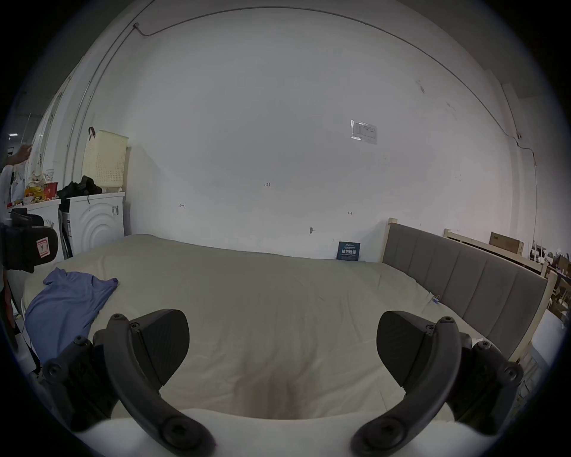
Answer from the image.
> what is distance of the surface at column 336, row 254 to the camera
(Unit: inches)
47.4 inches
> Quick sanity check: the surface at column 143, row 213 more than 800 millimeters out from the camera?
Yes
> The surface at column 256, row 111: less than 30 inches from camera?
No
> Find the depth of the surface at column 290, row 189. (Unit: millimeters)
1118 millimeters
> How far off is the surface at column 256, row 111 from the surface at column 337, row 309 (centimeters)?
128.6 centimeters
